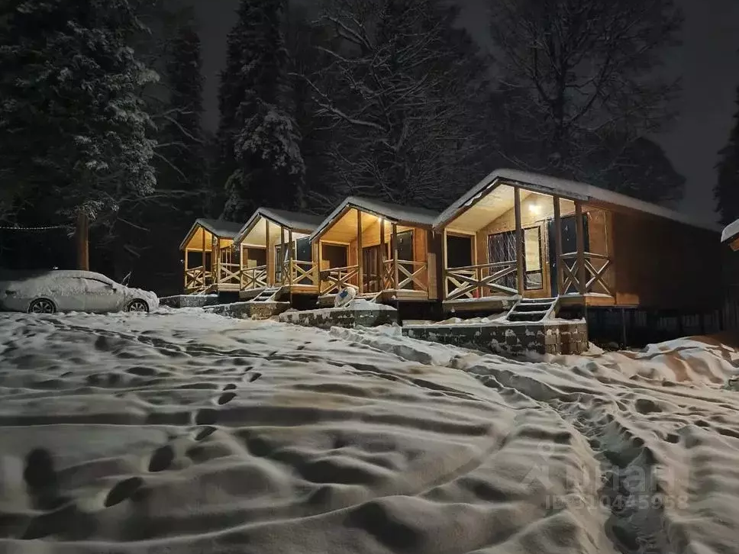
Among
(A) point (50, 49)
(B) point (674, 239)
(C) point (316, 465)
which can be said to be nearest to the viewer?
(C) point (316, 465)

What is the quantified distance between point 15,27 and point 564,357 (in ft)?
75.2

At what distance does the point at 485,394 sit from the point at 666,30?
20.3 metres

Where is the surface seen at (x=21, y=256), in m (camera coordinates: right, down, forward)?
(-15.16, -0.88, 21.80)

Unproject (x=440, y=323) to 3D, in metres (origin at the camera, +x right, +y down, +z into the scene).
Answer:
(1.57, 1.03, 11.10)

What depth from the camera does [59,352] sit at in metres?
6.58

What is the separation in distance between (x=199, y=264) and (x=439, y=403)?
28.0 metres

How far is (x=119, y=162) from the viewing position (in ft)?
66.4

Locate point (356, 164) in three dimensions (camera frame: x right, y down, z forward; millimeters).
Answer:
(-635, -5642, 25101)

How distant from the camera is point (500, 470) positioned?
3466 mm

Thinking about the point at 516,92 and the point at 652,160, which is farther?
the point at 652,160

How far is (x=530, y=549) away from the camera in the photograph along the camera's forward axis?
254cm

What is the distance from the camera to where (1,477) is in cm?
296

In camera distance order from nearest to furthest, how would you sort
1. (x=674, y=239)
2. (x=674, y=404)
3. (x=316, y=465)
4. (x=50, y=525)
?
(x=50, y=525), (x=316, y=465), (x=674, y=404), (x=674, y=239)

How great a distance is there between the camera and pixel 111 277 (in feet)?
94.2

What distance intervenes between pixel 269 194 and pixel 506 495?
28038 millimetres

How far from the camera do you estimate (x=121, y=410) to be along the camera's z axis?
412 cm

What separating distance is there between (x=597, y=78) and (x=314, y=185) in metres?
17.9

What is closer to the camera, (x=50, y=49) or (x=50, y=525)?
(x=50, y=525)

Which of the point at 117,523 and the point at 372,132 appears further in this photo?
the point at 372,132

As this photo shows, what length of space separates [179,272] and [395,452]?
3122 centimetres

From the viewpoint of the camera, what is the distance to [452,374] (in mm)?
6699

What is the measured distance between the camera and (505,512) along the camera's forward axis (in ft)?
9.46
